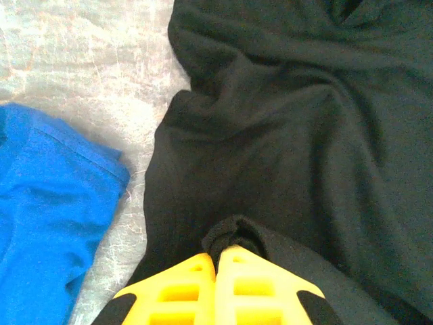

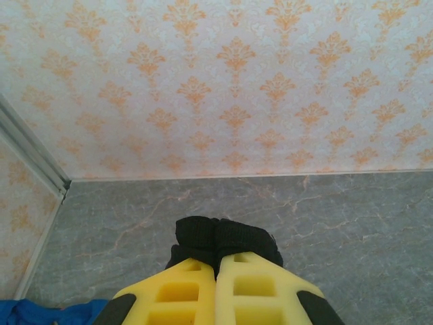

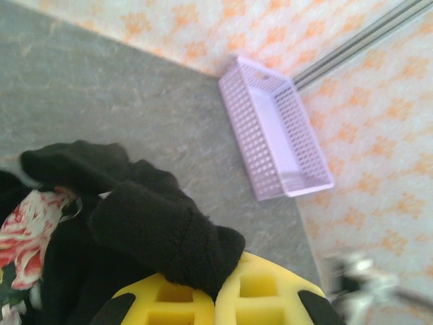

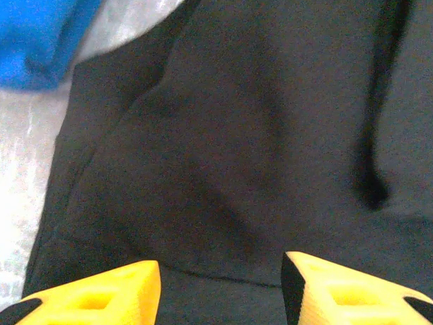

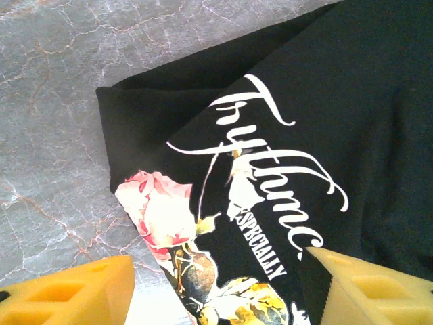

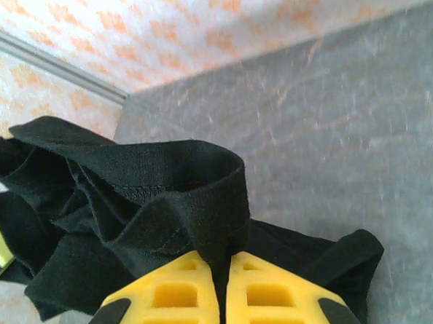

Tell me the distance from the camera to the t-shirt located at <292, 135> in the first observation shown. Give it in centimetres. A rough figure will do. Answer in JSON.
{"result_cm": 22}
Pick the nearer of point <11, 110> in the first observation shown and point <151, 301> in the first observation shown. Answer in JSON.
{"result": "point <151, 301> in the first observation shown"}
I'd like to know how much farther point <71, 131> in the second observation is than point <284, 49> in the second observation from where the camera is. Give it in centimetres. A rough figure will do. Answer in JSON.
{"result_cm": 14}
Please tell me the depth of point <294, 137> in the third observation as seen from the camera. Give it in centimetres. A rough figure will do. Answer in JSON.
{"result_cm": 77}
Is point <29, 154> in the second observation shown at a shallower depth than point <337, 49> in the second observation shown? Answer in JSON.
{"result": false}
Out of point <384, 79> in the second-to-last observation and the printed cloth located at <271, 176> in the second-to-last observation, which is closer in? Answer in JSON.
{"result": "printed cloth located at <271, 176> in the second-to-last observation"}
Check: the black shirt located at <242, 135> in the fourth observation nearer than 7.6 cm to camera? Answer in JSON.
{"result": false}
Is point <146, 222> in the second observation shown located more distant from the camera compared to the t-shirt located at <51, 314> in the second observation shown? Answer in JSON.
{"result": true}
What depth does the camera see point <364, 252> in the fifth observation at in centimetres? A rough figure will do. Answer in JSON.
{"result_cm": 20}
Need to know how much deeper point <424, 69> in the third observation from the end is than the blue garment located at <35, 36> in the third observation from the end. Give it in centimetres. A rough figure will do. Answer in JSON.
{"result_cm": 4}
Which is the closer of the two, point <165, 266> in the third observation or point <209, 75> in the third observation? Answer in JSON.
{"result": "point <165, 266> in the third observation"}
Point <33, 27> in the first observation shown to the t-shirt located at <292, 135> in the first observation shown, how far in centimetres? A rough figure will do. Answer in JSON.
{"result_cm": 22}
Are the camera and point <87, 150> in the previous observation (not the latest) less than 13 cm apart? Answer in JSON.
{"result": false}
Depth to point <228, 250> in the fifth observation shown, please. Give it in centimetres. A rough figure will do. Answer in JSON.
{"result_cm": 16}
